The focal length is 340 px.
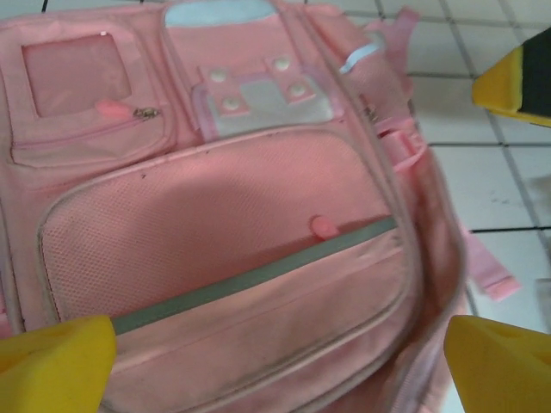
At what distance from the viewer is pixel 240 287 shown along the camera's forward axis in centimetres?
19.4

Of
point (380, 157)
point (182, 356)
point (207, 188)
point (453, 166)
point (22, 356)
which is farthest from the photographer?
point (453, 166)

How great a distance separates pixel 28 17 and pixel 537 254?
0.50m

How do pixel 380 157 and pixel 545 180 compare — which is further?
pixel 545 180

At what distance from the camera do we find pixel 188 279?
0.20 meters

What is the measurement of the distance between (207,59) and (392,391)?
0.911 ft

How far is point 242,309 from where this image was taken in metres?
0.19

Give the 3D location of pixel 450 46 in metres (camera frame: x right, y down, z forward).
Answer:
(0.228, -0.209, 0.435)

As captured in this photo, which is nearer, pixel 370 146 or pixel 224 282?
pixel 224 282

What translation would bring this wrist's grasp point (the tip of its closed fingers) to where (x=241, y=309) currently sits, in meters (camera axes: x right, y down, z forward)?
(-0.020, 0.023, 0.098)

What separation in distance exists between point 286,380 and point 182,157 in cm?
15.1

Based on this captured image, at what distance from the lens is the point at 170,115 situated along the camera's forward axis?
262mm

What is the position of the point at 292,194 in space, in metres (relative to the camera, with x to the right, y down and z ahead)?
(0.012, -0.009, 0.231)

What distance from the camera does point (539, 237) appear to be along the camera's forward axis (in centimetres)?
33.5

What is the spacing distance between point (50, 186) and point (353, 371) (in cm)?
23.2

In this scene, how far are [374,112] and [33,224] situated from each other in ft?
0.92

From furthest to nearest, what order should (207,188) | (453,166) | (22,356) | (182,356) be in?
1. (453,166)
2. (207,188)
3. (182,356)
4. (22,356)

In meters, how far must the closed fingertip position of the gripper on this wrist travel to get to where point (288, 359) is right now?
0.11

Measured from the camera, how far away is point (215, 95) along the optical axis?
270 mm

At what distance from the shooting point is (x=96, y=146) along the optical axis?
0.25m

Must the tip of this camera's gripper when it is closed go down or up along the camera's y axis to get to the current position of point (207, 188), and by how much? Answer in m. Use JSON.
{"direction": "up", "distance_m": 0.047}

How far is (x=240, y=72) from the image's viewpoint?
0.29m

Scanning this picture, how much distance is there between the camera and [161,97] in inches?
10.52

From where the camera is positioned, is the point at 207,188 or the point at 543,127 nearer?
the point at 207,188

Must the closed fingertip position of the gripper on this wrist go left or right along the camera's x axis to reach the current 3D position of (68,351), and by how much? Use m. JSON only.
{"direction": "left", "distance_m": 0.047}

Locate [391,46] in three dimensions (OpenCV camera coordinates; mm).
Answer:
(146, -202, 419)

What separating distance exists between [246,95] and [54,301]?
0.20 m
